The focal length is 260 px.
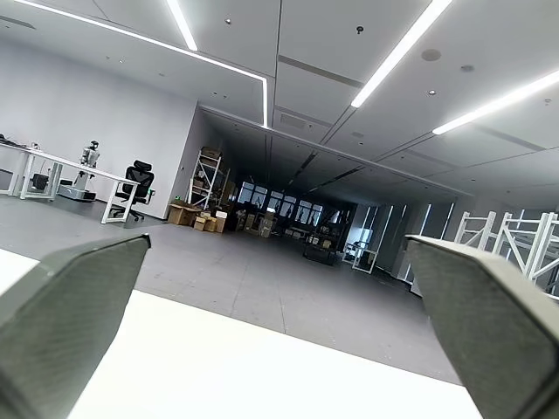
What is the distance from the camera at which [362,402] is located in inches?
13.29

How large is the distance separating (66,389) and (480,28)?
2.598 meters

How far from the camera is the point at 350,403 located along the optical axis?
32.9 cm

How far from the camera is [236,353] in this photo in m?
0.360

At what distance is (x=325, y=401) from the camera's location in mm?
319

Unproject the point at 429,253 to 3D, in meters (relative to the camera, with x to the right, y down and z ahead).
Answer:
(0.045, 0.009, 0.079)

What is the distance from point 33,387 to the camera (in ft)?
0.156

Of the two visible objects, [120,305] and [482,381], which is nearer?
[482,381]

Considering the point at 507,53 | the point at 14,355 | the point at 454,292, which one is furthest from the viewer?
the point at 507,53

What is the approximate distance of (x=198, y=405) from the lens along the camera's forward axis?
0.849ft

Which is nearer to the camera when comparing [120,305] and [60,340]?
[60,340]

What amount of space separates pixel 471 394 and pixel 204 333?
372mm

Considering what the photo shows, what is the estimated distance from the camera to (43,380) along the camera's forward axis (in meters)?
0.050

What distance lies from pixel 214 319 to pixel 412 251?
395 mm

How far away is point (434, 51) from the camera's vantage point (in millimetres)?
2055

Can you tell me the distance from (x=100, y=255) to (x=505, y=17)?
2.533 metres

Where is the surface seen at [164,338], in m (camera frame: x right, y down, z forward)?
(-0.147, 0.148, 0.345)
